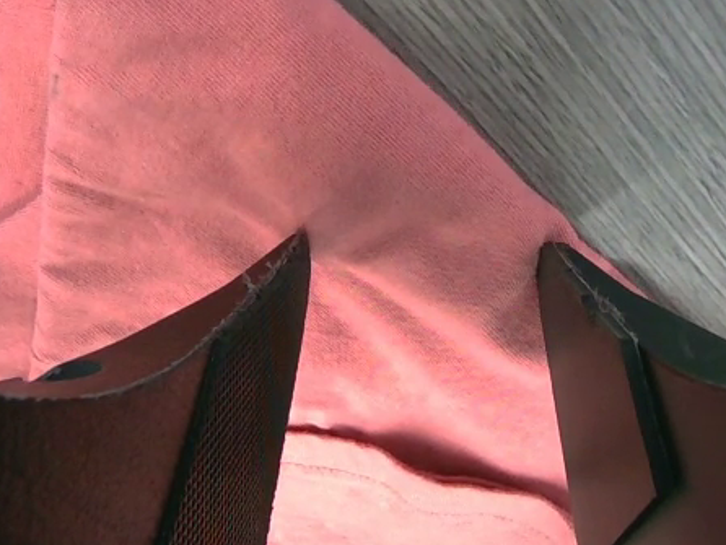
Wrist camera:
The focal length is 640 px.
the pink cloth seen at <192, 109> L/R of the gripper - Left
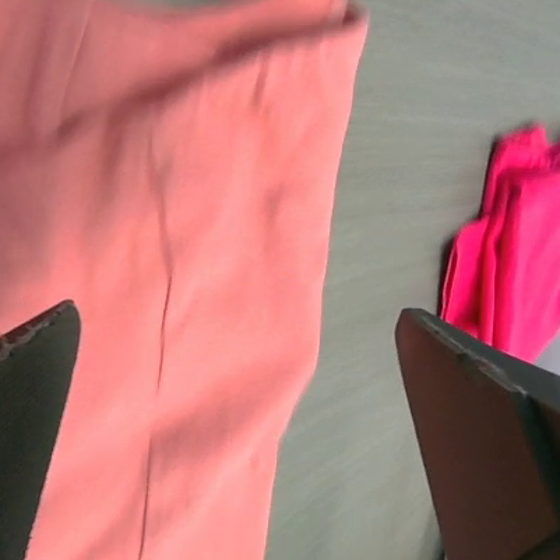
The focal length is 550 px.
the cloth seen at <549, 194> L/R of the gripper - Right
